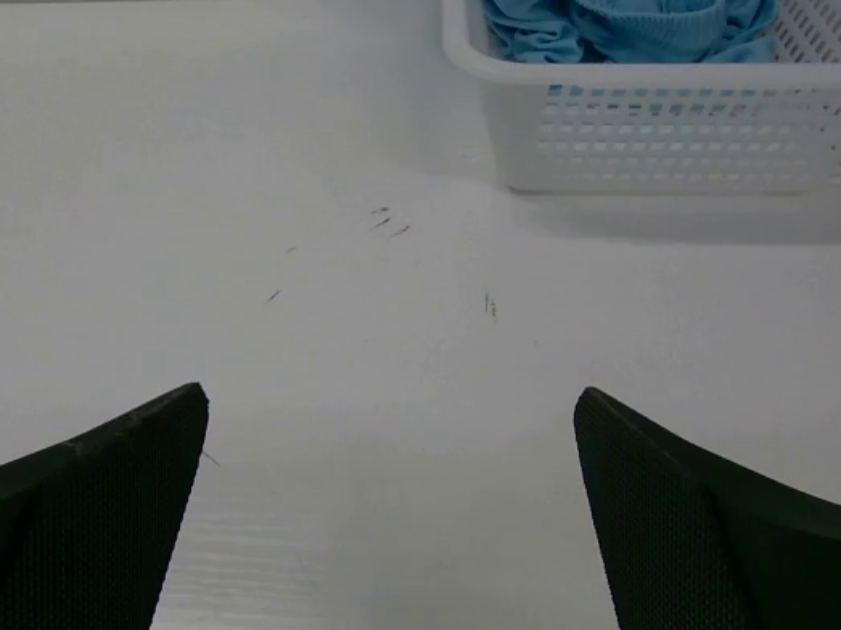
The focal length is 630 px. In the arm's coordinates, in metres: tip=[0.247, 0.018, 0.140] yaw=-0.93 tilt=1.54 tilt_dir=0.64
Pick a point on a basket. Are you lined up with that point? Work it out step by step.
Basket: at (689, 134)
Going straight down, the gripper lands at: (417, 572)
Gap right in the picture ~ 0.145 m
Gap up in the picture ~ 0.203 m
Picture right, in the arm's axes = (cos(yaw), sin(yaw)) = (cos(-0.93), sin(-0.93)) = (0.598, -0.802)
Picture up, in the arm's axes = (-sin(yaw), cos(yaw)) = (0.802, 0.598)
Move = gap right * picture right + gap up * picture up = 0.145 * (0.598, -0.802) + 0.203 * (0.802, 0.598) = (0.250, 0.005) m
Target = tip + move = (0.247, 0.018) + (0.250, 0.005) = (0.497, 0.023) m
Length of the move = sqrt(0.250**2 + 0.005**2) = 0.250 m
Lined up (within 0.02 m)? 0.250 >= 0.02, so no
